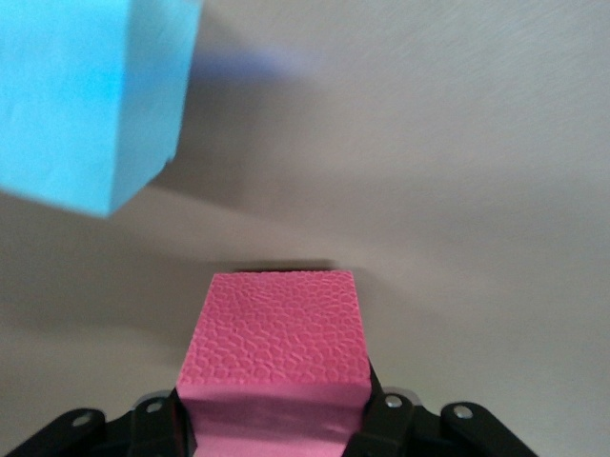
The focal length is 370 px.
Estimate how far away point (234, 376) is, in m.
0.113
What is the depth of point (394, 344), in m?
0.197
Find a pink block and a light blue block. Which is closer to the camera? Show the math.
Pink block: at (274, 381), depth ≈ 11.1 cm
Light blue block: at (93, 70), depth ≈ 8.1 cm
Compare the depths: 8.1 < 11.1
Closer: light blue block
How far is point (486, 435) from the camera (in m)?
0.095
